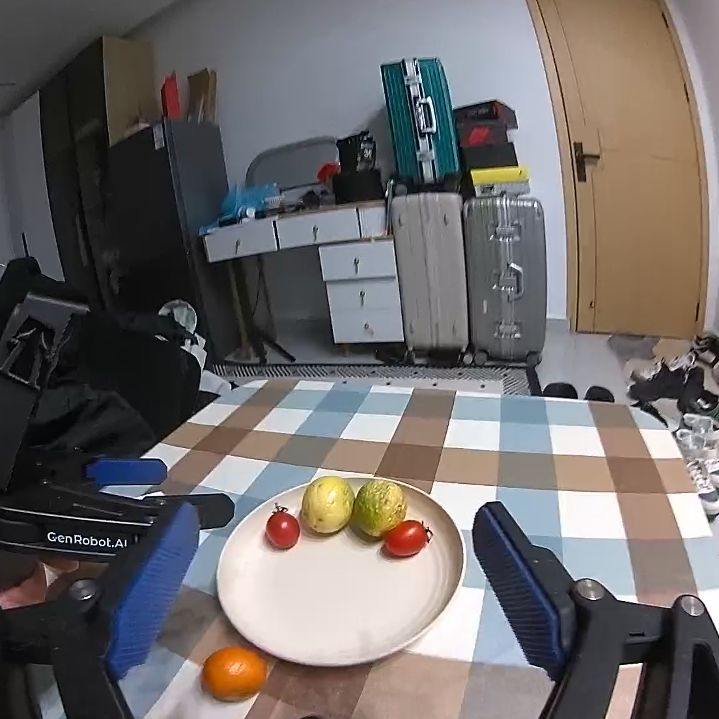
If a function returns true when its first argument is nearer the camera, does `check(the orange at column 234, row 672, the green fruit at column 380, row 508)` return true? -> Yes.
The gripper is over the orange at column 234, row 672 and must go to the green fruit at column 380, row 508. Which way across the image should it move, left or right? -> Right.
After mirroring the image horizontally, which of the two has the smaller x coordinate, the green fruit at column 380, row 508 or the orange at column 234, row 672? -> The green fruit.
